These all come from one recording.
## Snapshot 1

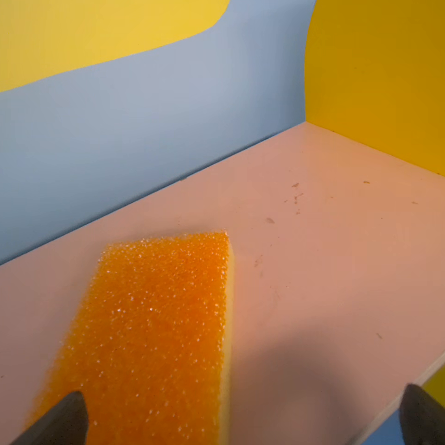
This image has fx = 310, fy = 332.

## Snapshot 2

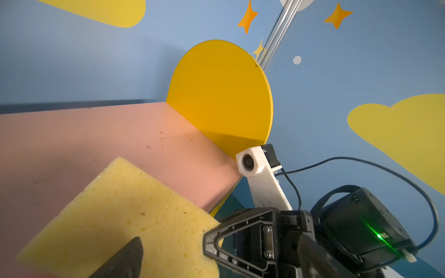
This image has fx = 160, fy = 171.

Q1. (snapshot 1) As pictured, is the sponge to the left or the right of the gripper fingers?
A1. Left.

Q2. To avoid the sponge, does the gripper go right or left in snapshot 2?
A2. Right.

